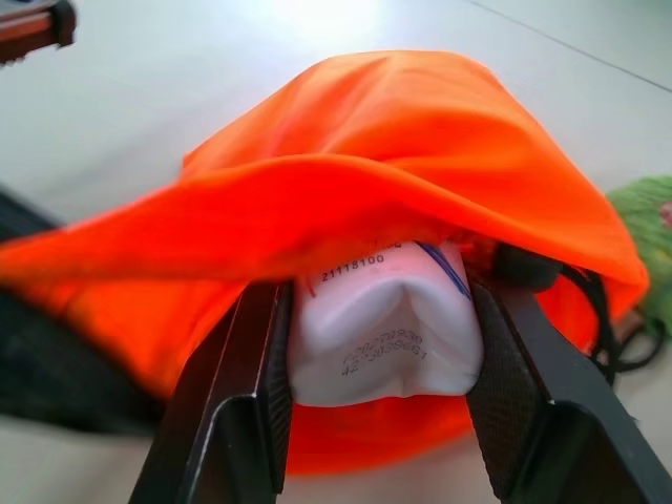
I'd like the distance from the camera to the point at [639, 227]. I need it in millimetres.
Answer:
It's about 148 millimetres away.
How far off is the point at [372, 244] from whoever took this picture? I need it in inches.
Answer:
The depth is 2.9 inches.
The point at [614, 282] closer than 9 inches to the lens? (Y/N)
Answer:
Y
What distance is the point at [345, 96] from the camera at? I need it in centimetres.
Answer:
I'd say 11.4 centimetres.
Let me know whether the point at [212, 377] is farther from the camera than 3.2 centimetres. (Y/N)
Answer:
Y
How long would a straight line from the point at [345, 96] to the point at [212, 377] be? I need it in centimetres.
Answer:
roughly 8.3 centimetres
